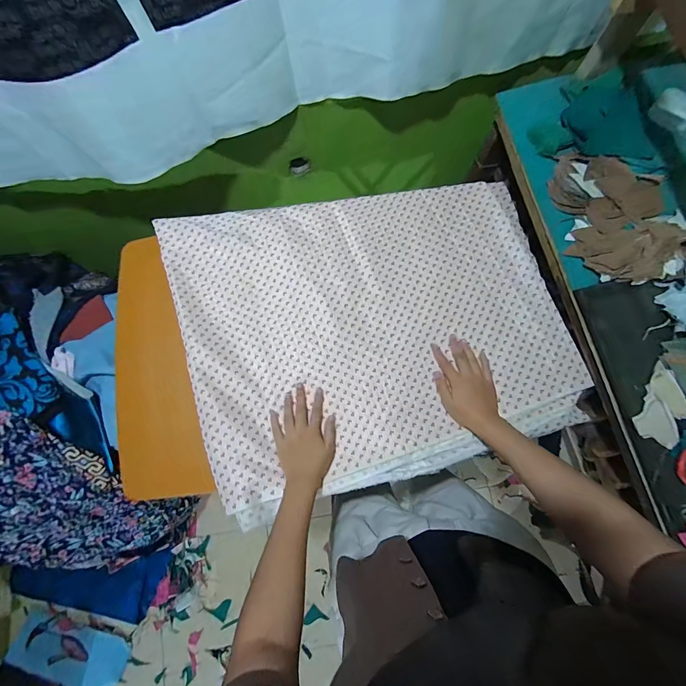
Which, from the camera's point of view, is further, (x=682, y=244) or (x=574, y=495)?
(x=682, y=244)

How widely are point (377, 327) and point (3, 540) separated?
38.43 inches

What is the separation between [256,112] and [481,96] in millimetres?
553

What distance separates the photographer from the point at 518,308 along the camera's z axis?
1.875 feet

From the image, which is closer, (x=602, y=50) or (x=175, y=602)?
(x=602, y=50)

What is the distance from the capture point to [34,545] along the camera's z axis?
0.786 metres

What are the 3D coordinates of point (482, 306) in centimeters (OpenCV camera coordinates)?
(24.4, -6.3, 57.9)

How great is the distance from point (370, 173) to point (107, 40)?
2.202 feet

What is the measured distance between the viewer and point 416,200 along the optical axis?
2.061ft

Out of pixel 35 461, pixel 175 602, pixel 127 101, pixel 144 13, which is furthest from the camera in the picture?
pixel 175 602

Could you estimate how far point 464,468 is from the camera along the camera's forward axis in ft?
3.755

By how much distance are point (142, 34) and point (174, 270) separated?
377 mm

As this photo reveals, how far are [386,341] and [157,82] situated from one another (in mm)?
645

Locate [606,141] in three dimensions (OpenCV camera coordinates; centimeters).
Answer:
(56.1, -42.9, 71.5)

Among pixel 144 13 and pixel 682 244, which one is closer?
pixel 144 13

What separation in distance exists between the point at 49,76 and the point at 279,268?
18.06 inches

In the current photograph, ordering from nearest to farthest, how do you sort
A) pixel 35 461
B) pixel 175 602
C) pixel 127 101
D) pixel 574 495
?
pixel 574 495, pixel 127 101, pixel 35 461, pixel 175 602

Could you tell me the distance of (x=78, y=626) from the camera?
1.068 meters

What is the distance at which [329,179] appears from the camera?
3.275 ft

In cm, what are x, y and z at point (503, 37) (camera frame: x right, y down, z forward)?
(33.6, -64.1, 70.7)

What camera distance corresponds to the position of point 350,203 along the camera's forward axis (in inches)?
24.88

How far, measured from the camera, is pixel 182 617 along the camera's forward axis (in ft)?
3.542

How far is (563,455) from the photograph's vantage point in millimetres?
1144
